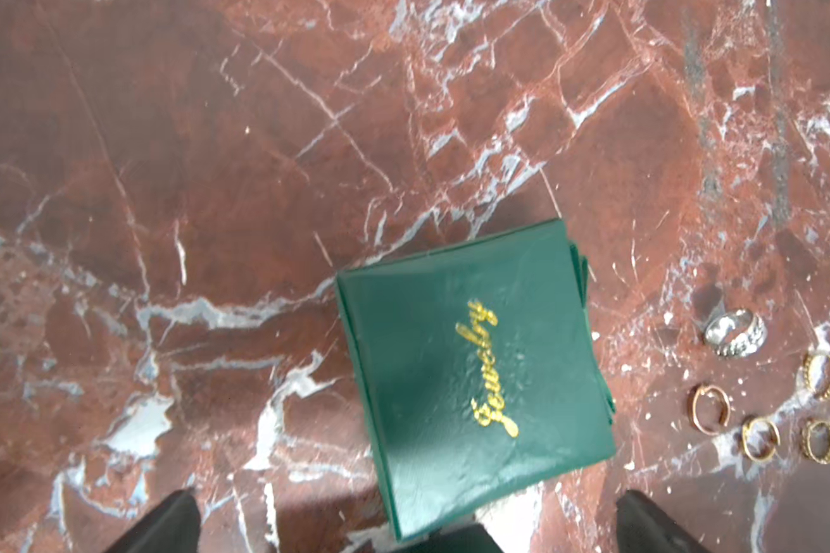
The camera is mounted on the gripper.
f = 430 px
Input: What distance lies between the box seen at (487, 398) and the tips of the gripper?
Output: 5.7 cm
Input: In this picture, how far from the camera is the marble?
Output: 14.6 cm
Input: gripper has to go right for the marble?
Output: no
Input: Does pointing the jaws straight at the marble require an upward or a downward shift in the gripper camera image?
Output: up
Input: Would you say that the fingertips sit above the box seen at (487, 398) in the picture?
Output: no
